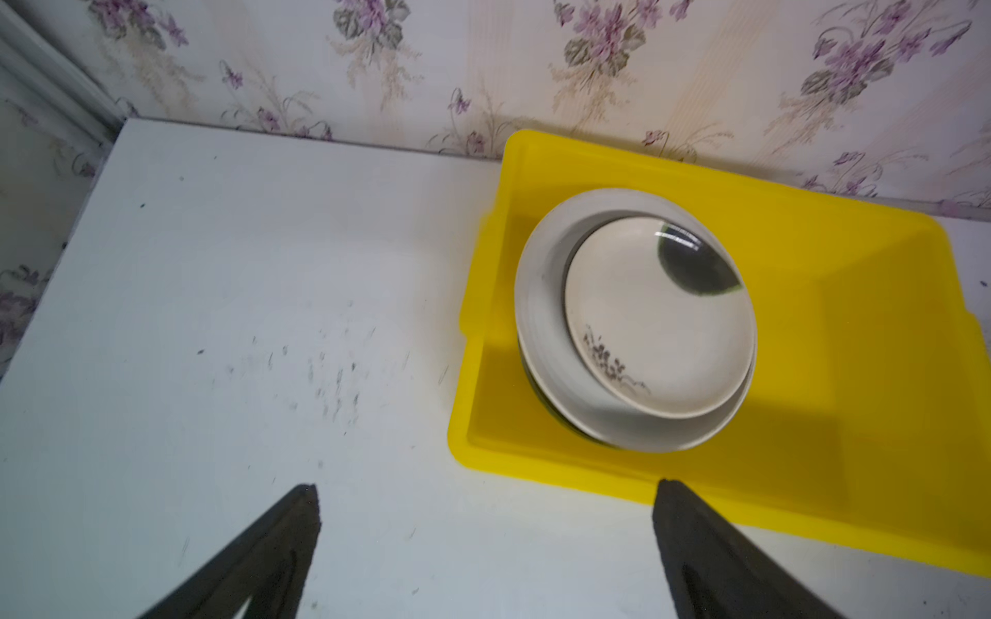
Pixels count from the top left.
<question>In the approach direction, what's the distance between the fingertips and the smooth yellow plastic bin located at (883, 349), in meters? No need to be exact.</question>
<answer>The smooth yellow plastic bin located at (883, 349) lies ahead of the gripper tips, along the gripper axis, by 0.18 meters.</answer>
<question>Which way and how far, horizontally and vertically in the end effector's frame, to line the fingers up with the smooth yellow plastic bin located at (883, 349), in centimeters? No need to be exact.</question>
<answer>The sideways and vertical offset from the gripper's axis to the smooth yellow plastic bin located at (883, 349) is 34 centimeters right and 8 centimeters down.</answer>
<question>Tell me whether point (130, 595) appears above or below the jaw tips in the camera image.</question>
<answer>In the camera image, point (130, 595) is below the jaw tips.</answer>
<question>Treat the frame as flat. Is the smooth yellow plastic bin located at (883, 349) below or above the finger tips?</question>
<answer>The smooth yellow plastic bin located at (883, 349) appears above the finger tips in the frame.</answer>
